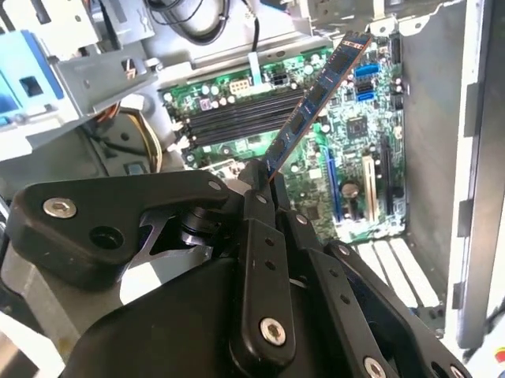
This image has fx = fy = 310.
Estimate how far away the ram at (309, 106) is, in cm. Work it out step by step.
Actual size ≈ 7.0 cm
Edges: (268, 166), (360, 34)
Size in pixels = √((360 − 268)² + (166 − 34)²) = 161 px
Distance = focal length × actual size / size in pixels = 310 × 7.0 / 161 = 13.5 cm
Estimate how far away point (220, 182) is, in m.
0.117
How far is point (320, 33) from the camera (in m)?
0.180
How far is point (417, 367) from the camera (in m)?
0.076
